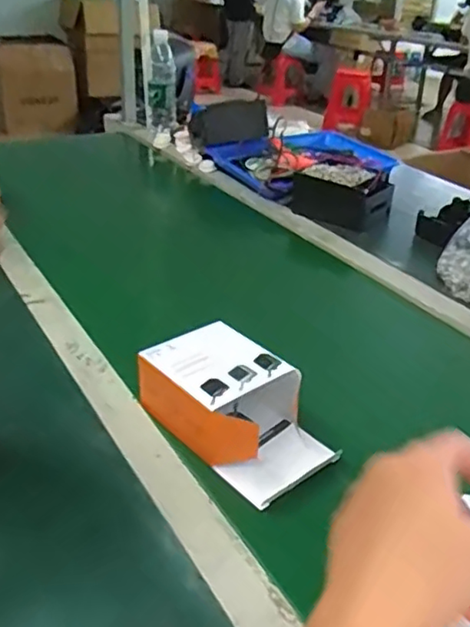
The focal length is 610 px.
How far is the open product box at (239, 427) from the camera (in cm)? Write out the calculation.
Edges: (164, 341), (314, 474)
True size ≈ 18.4 cm
Apparent size = sqrt((314 - 164)^2 + (474 - 341)^2) = 200 px
Distance = focal length * true size / apparent size = 610 * 18.4 / 200 = 56.1 cm
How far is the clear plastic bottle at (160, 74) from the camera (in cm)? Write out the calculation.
Edges: (160, 29), (162, 131)
True size ≈ 24.5 cm
Apparent size = sqrt((162 - 160)^2 + (131 - 29)^2) = 102 px
Distance = focal length * true size / apparent size = 610 * 24.5 / 102 = 146.5 cm
